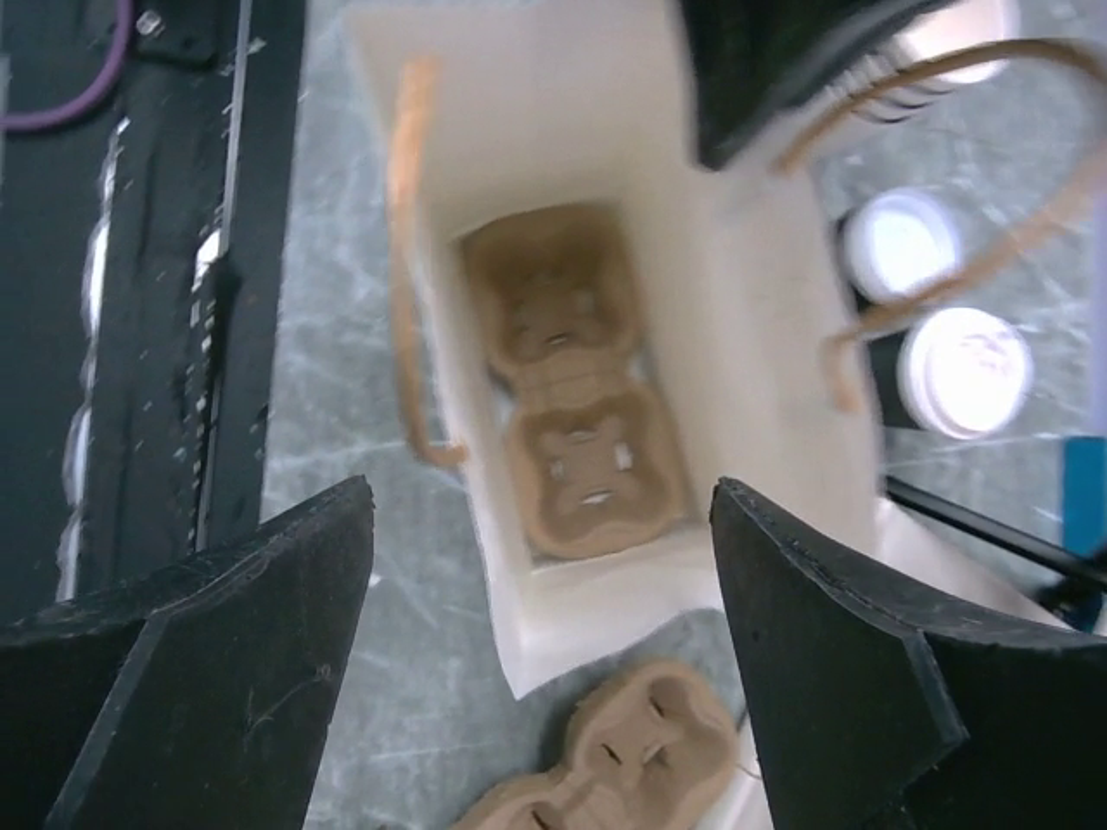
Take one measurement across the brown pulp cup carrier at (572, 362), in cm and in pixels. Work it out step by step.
Actual size ~ 20.6 cm
Edge pixels: (538, 209), (615, 550)
Apparent size = sqrt((615 - 538)**2 + (550 - 209)**2) = 350 px
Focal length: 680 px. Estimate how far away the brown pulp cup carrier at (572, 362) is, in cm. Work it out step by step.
Distance = focal length * actual size / apparent size = 680 * 20.6 / 350 = 40.0 cm
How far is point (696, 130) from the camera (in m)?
0.23
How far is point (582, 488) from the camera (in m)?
0.42
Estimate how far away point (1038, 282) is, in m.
0.62
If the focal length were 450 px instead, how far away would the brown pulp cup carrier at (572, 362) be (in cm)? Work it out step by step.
Distance = focal length * actual size / apparent size = 450 * 20.6 / 350 = 26.5 cm
